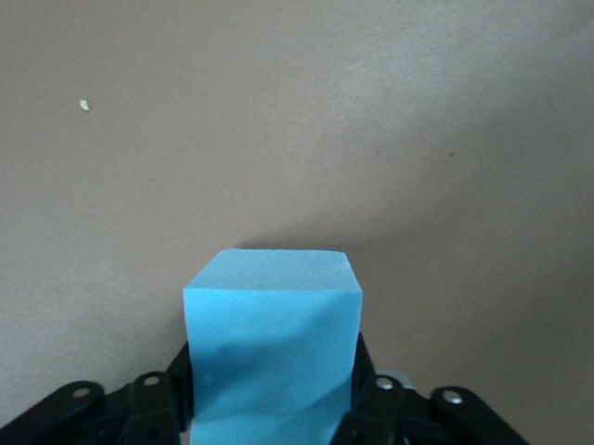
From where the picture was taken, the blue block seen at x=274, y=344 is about 12.0cm away.
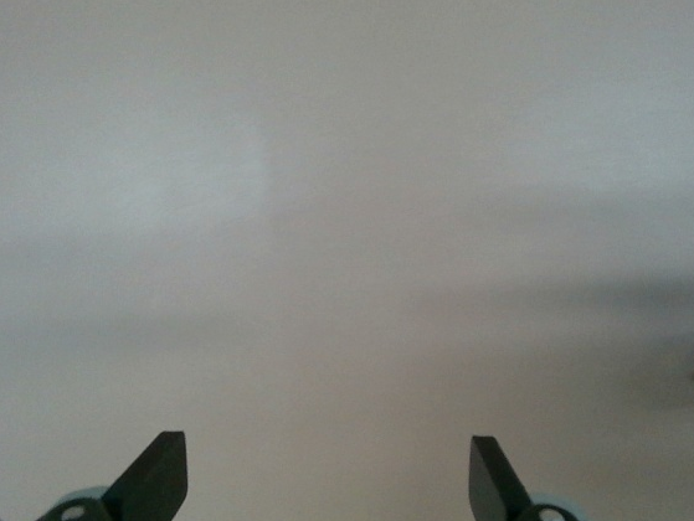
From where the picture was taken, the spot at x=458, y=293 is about 51.3cm away.
